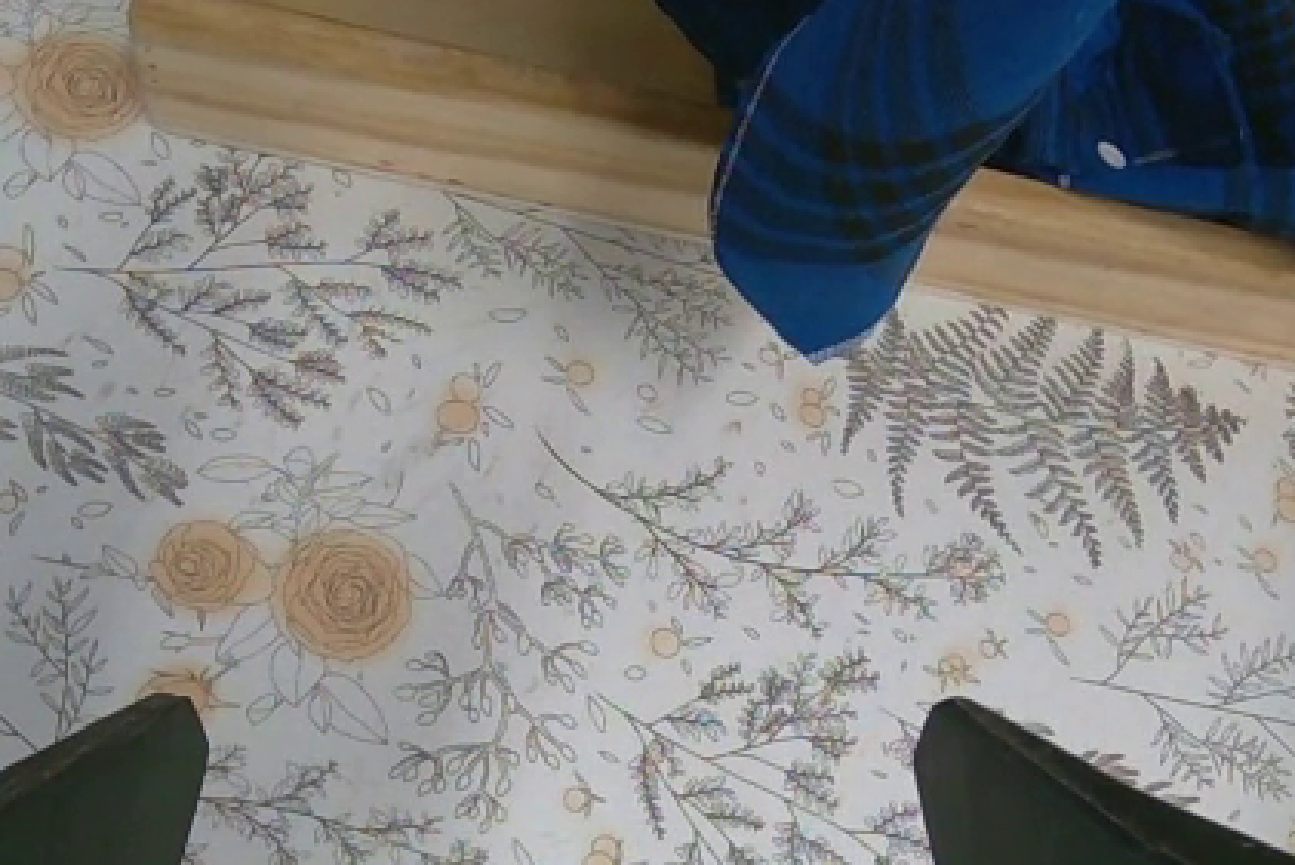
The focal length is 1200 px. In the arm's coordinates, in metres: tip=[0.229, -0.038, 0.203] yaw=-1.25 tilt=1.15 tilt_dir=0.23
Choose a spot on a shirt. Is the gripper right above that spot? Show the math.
Shirt: pixel (1087, 4)
Spot straight below the gripper: (431, 821)
Error right in the picture: about 0.076 m
Error up in the picture: about 0.105 m
Picture right, in the arm's axes = (cos(yaw), sin(yaw)) = (cos(-1.25), sin(-1.25)) = (0.315, -0.949)
Picture up, in the arm's axes = (-sin(yaw), cos(yaw)) = (0.949, 0.315)
Move = error right * picture right + error up * picture up = 0.076 * (0.315, -0.949) + 0.105 * (0.949, 0.315) = (0.124, -0.039) m
New position = tip + move = (0.229, -0.038) + (0.124, -0.039) = (0.353, -0.077) m
Distance to move = sqrt(0.124^2 + (-0.039)^2) = 0.130 m
Lined up (within 0.02 m)? 0.130 >= 0.02, so no
